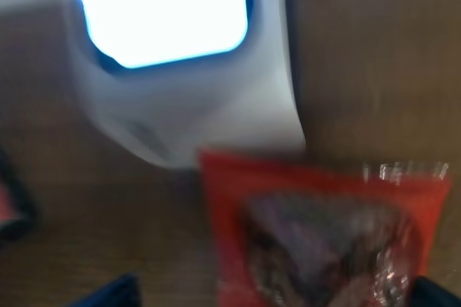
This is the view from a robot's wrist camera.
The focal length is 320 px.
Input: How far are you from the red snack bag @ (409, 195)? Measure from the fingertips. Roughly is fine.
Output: I'd put it at 3 inches.
